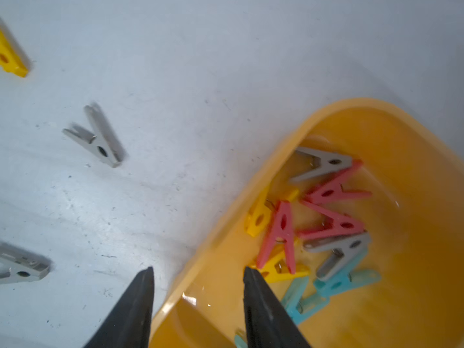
To avoid a collision with the teal clothespin seen at (301, 308), should the gripper sidestep left or right? left
The small yellow clothespin seen at (1, 54) right of jaws? no
Down or up: in the picture, where is the small yellow clothespin seen at (1, 54) compared with the teal clothespin seen at (301, 308)? up
